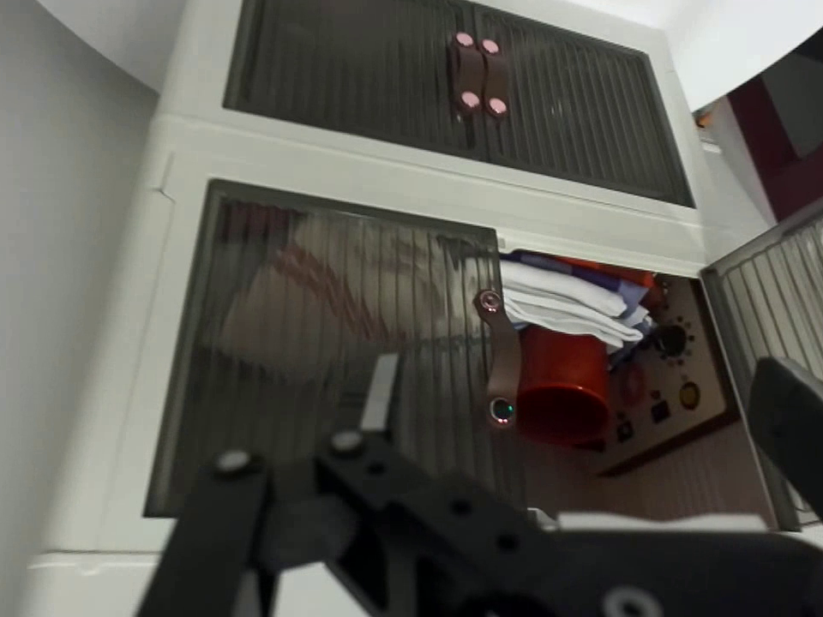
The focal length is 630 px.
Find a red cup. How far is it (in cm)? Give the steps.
Location: (563, 412)
Edges: (561, 444), (567, 334)
Apparent span = √((567 − 561)² + (444 − 334)²) = 110 px
Actual span ≈ 9.9 cm
Distance from the camera = focal length × actual span ÷ apparent span = 630 × 9.9 ÷ 110 = 56.7 cm
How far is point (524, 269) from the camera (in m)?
0.488
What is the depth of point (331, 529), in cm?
11.4
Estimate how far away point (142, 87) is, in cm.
68.7
